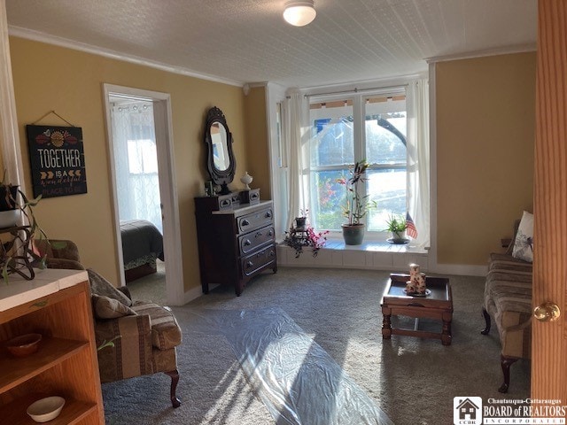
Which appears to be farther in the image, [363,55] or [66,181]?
[363,55]

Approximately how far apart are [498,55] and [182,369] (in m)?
4.14

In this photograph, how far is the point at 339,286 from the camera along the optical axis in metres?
4.72

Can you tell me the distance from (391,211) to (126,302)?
383 centimetres

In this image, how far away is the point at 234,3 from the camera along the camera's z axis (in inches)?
103

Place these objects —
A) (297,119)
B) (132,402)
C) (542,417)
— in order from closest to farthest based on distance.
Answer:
1. (542,417)
2. (132,402)
3. (297,119)

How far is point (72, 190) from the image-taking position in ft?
10.4

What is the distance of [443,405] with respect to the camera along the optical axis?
2.45 metres

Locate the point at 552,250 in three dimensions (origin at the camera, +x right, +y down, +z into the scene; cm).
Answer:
(66, 9, 109)

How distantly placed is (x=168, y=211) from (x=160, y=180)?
0.31 m

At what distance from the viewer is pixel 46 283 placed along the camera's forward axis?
1595mm

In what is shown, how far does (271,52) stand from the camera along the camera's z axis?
154 inches

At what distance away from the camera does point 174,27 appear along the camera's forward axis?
3.01m

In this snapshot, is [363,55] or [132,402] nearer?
[132,402]

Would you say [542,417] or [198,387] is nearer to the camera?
[542,417]

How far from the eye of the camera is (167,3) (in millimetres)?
2551

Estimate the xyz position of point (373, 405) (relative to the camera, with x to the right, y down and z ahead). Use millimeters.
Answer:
(501, 1079, 2477)

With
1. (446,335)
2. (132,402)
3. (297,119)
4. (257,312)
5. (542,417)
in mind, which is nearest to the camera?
(542,417)

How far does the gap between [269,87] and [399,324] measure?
332cm

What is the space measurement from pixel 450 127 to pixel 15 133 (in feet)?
13.4

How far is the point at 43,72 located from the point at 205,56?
137 centimetres

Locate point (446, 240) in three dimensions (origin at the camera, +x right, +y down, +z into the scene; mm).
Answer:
(1799, 309, 4918)

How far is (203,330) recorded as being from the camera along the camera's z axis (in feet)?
12.2
